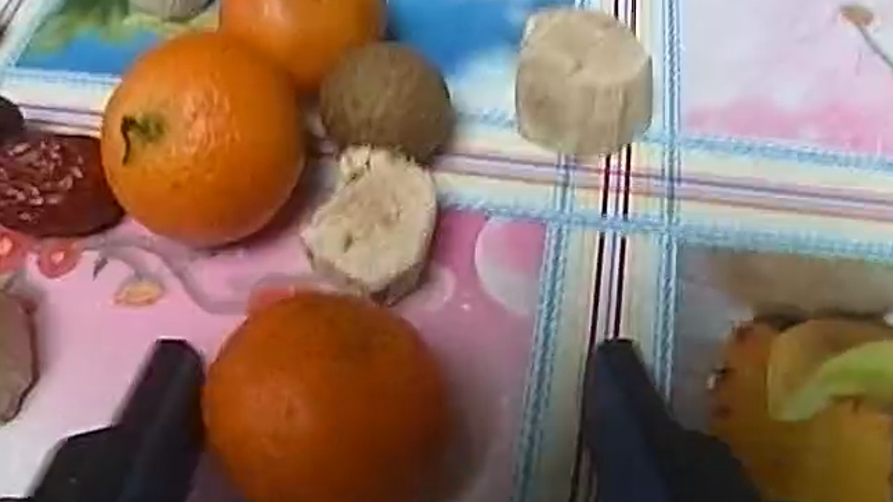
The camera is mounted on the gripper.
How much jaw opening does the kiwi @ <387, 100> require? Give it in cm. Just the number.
2.2

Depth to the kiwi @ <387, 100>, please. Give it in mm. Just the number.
142

